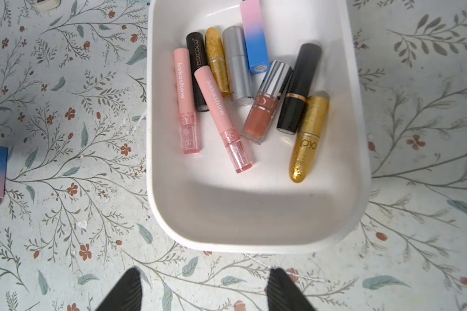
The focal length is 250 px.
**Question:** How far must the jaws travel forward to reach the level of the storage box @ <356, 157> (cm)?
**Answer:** About 8.7 cm.

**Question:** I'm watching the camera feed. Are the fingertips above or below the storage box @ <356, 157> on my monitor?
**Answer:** The fingertips appear below the storage box @ <356, 157> in the photo.

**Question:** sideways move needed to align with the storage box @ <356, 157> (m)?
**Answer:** That's 0.102 m right.

